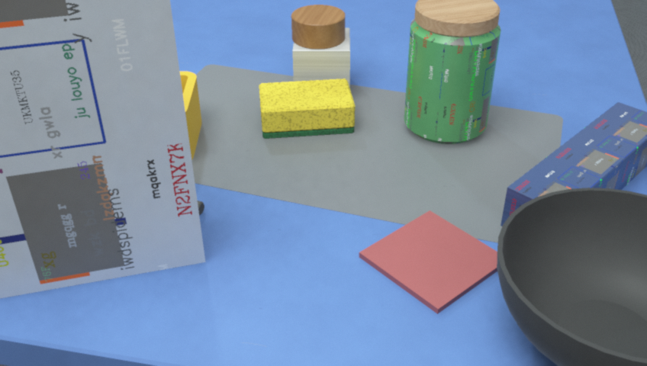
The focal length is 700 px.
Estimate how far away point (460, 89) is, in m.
0.606
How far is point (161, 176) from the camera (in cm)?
46.3
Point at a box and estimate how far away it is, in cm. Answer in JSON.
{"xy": [588, 158], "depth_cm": 55.4}
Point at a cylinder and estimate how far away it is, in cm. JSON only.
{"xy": [318, 27], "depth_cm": 66.8}
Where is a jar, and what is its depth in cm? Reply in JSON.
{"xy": [451, 69], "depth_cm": 59.5}
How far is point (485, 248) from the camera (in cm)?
51.7
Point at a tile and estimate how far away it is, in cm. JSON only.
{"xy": [432, 260], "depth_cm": 50.7}
